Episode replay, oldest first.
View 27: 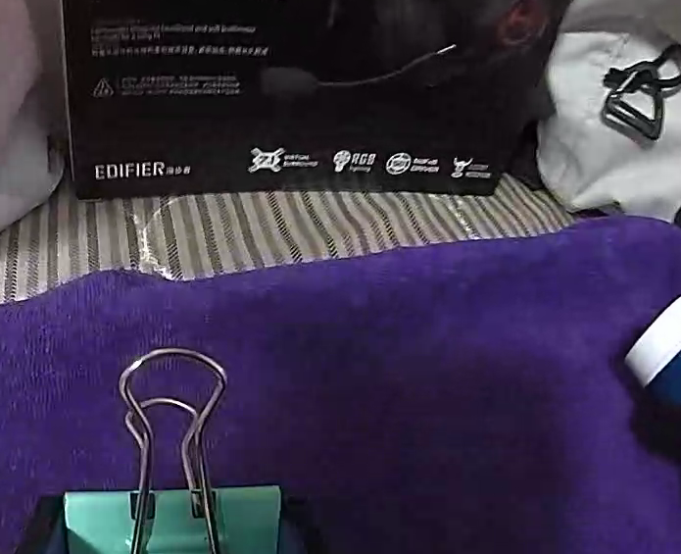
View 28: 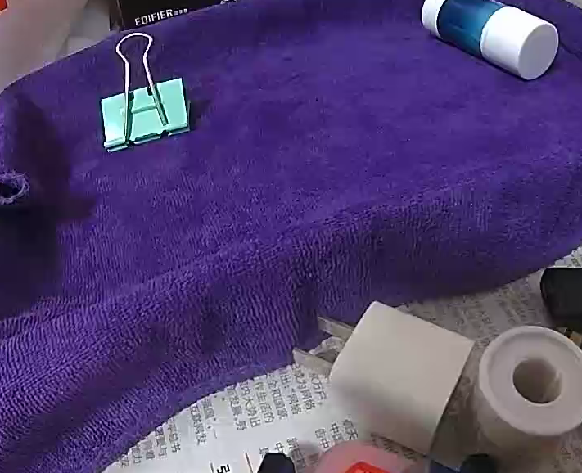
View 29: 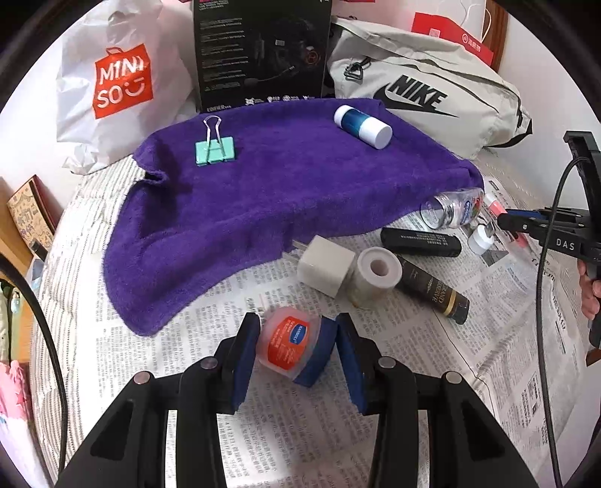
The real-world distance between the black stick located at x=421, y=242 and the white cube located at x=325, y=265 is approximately 3.5in.
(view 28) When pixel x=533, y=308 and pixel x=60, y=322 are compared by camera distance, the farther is pixel x=533, y=308.
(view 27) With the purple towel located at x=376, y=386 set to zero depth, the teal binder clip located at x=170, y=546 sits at -3.8in.
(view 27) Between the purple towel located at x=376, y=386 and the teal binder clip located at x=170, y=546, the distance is 4.2in.
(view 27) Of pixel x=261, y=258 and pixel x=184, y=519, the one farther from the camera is pixel x=261, y=258.
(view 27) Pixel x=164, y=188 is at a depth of 9.7in.
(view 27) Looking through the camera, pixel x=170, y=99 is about 8.6in away.
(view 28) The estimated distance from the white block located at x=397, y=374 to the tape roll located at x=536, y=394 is 1.4in.
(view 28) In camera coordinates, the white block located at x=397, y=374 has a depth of 4.3in.
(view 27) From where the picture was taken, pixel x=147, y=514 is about 3.9in away.
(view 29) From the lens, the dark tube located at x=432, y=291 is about 5.6in away.
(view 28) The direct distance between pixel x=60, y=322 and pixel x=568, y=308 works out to 5.6in.
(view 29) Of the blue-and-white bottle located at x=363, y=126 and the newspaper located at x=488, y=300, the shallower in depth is the newspaper.
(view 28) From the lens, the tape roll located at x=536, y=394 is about 4.1in away.
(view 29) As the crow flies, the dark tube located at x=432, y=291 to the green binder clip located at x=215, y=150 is 9.5in.
